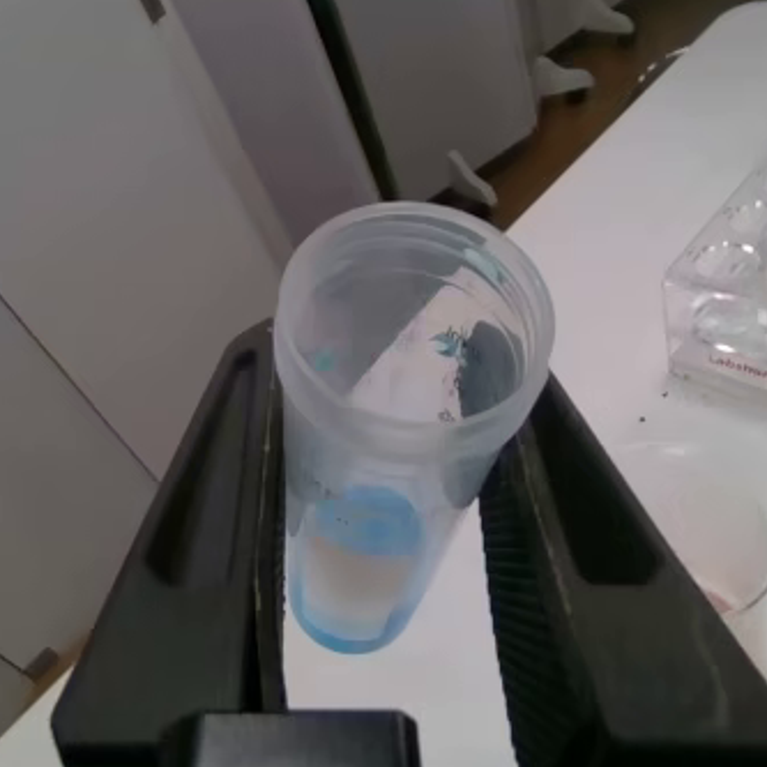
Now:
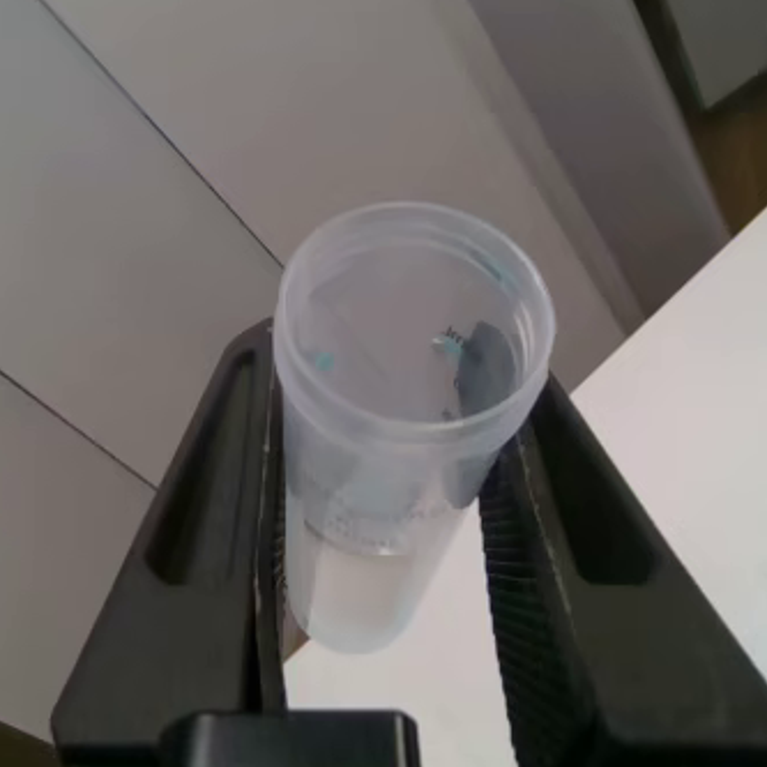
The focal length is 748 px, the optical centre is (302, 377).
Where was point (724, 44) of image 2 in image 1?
[417, 163]
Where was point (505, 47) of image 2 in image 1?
[245, 138]
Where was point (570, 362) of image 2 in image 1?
hidden
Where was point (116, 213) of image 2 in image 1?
out of view
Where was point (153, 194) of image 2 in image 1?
out of view
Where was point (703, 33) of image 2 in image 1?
[402, 152]
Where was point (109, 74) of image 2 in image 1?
out of view
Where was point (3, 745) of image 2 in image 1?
out of view
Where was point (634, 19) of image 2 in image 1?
[350, 131]
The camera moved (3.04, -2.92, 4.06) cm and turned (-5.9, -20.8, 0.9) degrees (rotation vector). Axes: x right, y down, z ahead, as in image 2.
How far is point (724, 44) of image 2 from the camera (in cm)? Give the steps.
Match in image 1: (417, 163)
Lens distortion: small
Corrected for the turn = (417, 163) rotated by (5.9, 20.8, -0.9) degrees = (733, 35)
Disparity in x = 733 - 724 = 9 px, too small to triangulate
Depth ≈ 141.3 cm
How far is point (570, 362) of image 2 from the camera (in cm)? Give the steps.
Match in image 1: hidden, so can't triangulate
Depth ≈ 111.0 cm
